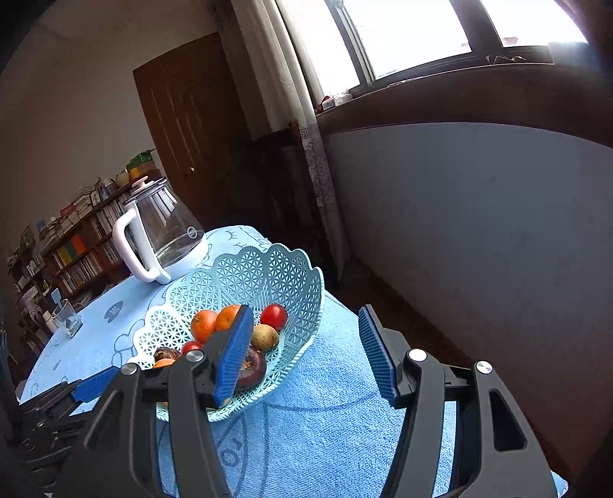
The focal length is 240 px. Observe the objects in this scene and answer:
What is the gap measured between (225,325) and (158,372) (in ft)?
0.458

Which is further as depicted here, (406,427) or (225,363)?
(225,363)

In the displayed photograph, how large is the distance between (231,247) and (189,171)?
64.88 inches

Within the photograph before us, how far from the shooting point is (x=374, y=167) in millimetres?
761

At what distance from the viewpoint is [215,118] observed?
160.2cm

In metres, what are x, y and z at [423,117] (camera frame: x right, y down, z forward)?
(0.289, -0.321, 0.448)

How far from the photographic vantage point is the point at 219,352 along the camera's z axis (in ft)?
0.263

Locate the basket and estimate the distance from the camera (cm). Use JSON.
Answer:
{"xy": [303, 291], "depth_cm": 22.5}

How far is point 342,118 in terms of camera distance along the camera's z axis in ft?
2.657

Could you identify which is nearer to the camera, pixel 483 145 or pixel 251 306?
pixel 251 306

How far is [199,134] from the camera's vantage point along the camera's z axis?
1.619 meters

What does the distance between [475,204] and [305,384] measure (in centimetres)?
50.3

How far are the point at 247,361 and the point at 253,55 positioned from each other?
4.453 feet

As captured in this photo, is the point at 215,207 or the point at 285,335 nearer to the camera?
the point at 285,335

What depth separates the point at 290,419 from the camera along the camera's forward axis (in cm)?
13.9

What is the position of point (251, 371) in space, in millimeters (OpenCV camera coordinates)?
(-42, 97, 168)

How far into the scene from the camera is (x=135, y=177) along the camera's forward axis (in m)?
1.399

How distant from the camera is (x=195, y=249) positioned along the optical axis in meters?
0.427
